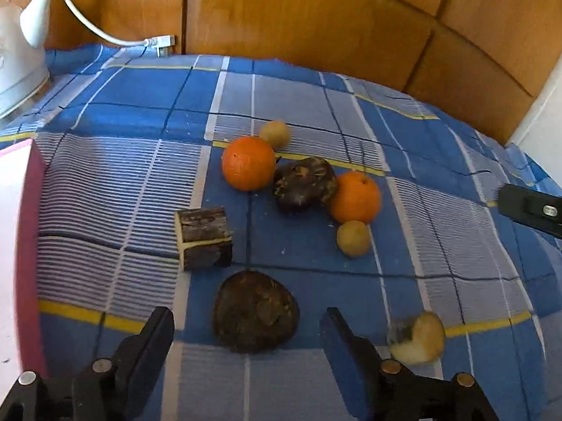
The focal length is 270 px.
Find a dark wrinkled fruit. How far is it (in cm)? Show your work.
Location: (304, 183)
Edge pixels: (272, 190), (336, 176)
Apparent size = sqrt((336 - 272)^2 + (190 - 176)^2) = 66 px
True size: about 4.5 cm
Depth = focal length * true size / apparent size = 270 * 4.5 / 66 = 18.4 cm
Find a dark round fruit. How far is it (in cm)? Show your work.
Location: (255, 311)
Edge pixels: (212, 311), (299, 311)
Apparent size = 299 - 212 = 87 px
True size: about 4.4 cm
Depth = focal length * true size / apparent size = 270 * 4.4 / 87 = 13.7 cm
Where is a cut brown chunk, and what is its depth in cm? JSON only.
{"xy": [204, 236], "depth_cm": 13.5}
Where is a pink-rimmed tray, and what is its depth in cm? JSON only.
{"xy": [33, 213], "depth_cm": 14.5}
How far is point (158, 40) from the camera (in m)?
0.304
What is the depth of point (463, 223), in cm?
22.6
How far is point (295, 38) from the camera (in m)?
0.331
